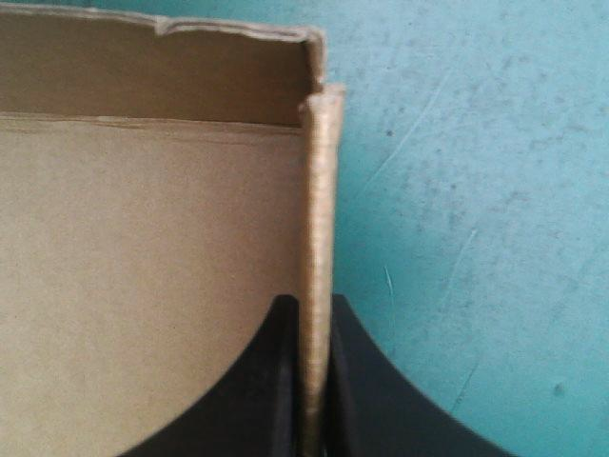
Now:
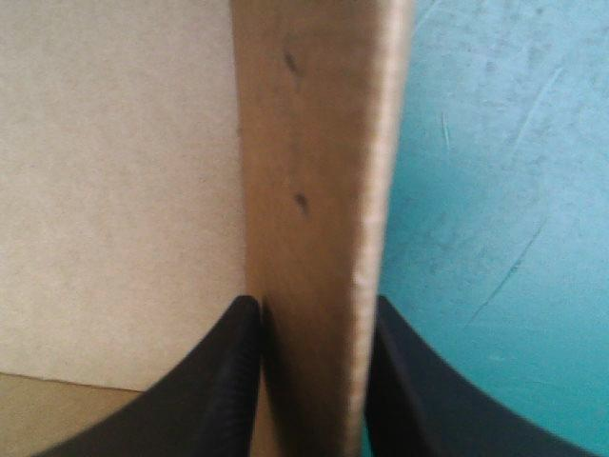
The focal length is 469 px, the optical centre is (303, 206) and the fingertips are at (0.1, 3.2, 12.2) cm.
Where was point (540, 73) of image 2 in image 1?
[460, 234]
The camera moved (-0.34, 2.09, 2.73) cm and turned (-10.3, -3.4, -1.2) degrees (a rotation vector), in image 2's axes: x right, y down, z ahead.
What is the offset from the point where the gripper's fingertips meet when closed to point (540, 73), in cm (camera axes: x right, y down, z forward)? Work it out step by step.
Same point in image 1: (460, 234)
Lens distortion: small
Corrected for the turn = (460, 234) rotated by (10.3, 3.4, 1.2) degrees = (493, 153)
Shift in y = 153 − 73 = 80 px
Pixels from centre = 153 − 206 = -53 px
Depth = (focal length × move down − pixels from centre × move ahead) ÷ shift = (469 × 2.09 − (-53) × 2.73) ÷ 80 = (980.21 − (-144.69)) ÷ 80 = 1124.9 ÷ 80 = 14.1 cm
Right of the camera = (x − centre x) × depth ÷ focal length = (540 − 303) × 14.1 ÷ 469 = 7.1 cm
Down from the camera = (y − centre y) × depth ÷ focal length = (73 − 206) × 14.1 ÷ 469 = -4.0 cm
Offset = (right, down, depth) − fingertips = (7.1, -4.0, 14.1) − (0.1, 3.2, 12.2) = (7.0, -7.2, 1.9) cm
Would the fingertips close on that exact spot? no
